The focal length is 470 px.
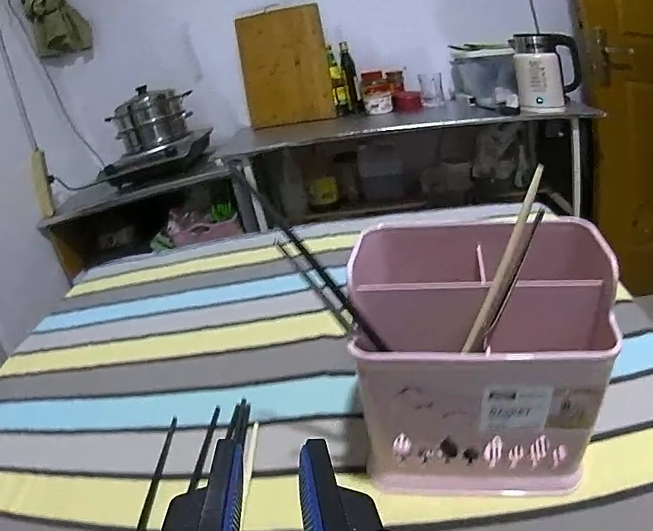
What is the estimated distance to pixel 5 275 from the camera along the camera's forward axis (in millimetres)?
1182

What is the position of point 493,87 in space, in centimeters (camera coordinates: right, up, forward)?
(54.8, 58.7, 137.6)

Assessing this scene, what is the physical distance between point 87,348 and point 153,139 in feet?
3.48

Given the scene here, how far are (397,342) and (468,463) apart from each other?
0.08 metres

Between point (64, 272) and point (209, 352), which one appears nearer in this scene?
point (209, 352)

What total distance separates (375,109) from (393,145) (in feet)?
0.50

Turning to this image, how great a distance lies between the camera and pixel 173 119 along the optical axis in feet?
4.61

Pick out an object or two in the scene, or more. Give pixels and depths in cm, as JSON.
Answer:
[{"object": "pink holder", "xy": [486, 360], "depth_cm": 20.9}]

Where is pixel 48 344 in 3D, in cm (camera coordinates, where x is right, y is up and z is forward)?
(-35.9, -9.4, 52.5)

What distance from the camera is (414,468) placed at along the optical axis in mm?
259

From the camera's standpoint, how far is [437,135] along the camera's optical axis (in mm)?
1572

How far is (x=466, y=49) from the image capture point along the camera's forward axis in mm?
1342

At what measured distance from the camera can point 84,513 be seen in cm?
27.7

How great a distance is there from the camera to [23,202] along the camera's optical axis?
1.27 metres

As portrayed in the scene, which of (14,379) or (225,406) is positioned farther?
(14,379)

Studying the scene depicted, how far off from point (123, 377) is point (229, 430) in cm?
16.3

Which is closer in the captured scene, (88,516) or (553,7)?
(88,516)

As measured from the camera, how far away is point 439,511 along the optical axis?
9.75 inches
